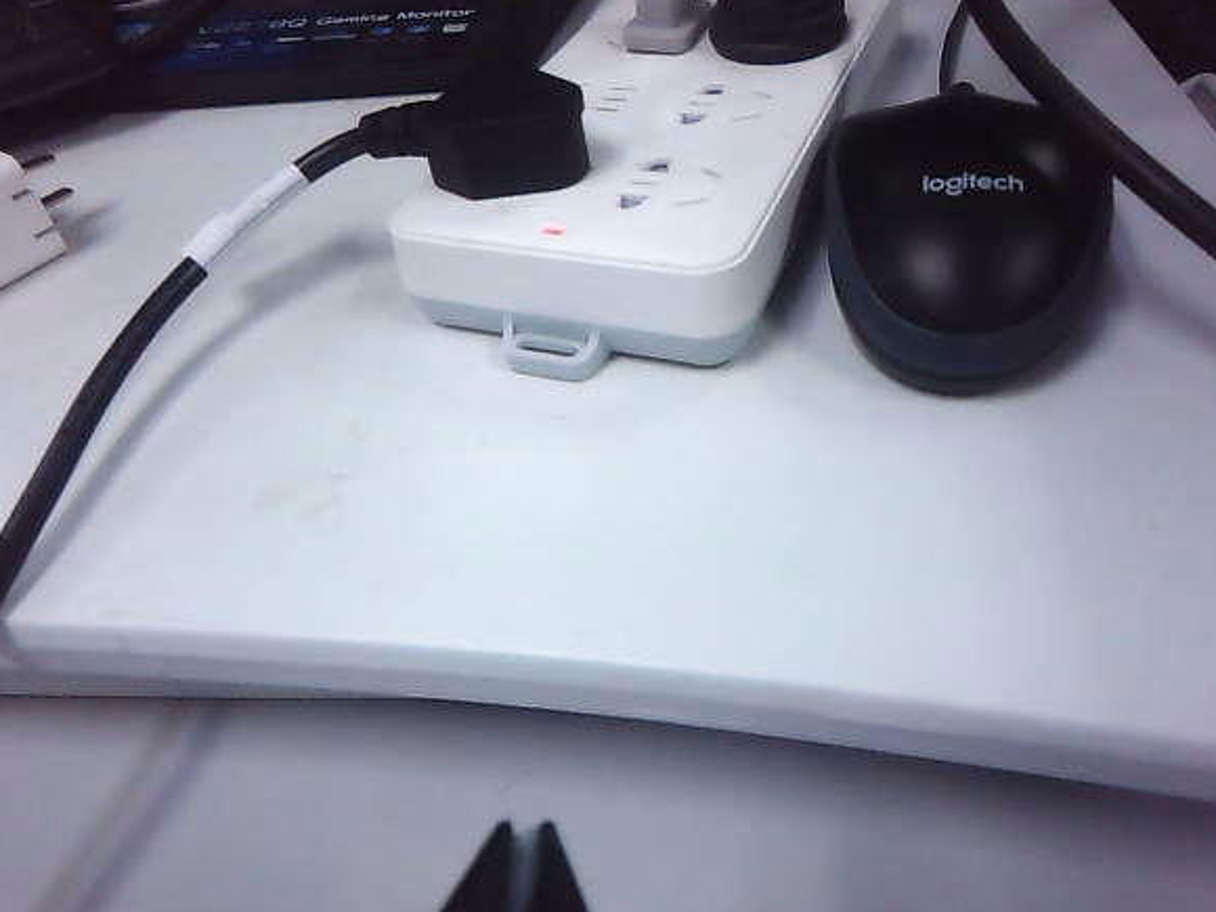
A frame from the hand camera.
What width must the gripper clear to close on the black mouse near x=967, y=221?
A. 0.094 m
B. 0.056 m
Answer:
B.
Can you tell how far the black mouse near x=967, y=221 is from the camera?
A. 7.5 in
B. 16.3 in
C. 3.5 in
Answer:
A.
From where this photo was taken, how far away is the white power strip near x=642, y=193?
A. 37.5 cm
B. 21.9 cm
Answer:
B.
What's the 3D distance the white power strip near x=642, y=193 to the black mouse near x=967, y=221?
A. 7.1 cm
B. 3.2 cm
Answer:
A.
